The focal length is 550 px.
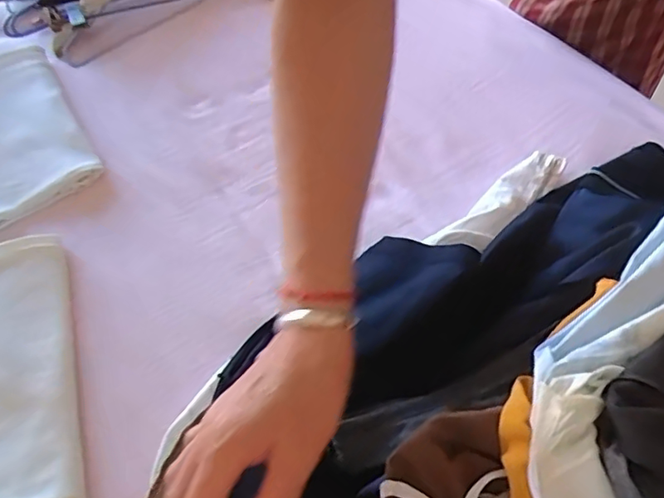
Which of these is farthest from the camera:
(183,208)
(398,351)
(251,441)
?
(183,208)

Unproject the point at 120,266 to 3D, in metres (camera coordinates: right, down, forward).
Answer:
(-0.193, 0.016, 0.494)

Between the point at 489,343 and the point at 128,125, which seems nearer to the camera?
the point at 489,343

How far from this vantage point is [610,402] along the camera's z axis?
304 millimetres

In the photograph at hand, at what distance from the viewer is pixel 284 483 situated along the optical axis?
10.96 inches

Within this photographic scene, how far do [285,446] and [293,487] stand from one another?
0.070 ft

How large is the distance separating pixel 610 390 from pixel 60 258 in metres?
0.45

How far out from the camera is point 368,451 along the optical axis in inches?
14.51

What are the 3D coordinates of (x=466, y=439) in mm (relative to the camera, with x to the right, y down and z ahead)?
(81, 115, 331)

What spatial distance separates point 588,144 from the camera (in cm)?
52.9

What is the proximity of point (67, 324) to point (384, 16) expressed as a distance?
349mm

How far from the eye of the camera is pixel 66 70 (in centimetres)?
64.7

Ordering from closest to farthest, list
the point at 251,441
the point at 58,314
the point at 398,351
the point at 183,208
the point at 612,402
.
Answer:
the point at 251,441 → the point at 612,402 → the point at 398,351 → the point at 58,314 → the point at 183,208

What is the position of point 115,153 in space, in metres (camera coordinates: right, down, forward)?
(-0.230, -0.102, 0.576)

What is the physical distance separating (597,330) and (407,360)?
12.6cm

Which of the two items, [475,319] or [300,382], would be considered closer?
[300,382]

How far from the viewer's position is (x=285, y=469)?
279 millimetres

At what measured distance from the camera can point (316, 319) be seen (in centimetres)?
30.4

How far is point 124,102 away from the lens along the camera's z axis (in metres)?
0.62

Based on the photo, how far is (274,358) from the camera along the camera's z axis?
0.994 feet

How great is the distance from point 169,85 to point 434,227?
0.37 meters

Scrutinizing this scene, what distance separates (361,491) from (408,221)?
0.790 ft

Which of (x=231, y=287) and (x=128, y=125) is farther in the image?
(x=128, y=125)
